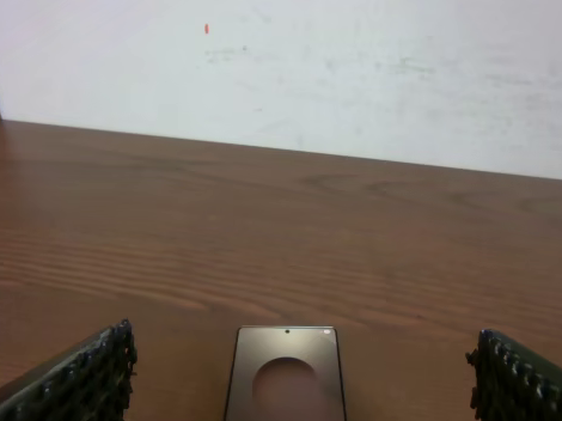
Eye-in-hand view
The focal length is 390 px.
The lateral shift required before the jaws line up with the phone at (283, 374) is 2 cm to the left.
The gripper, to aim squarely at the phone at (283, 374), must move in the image down.
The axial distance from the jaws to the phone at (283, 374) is 13 cm.
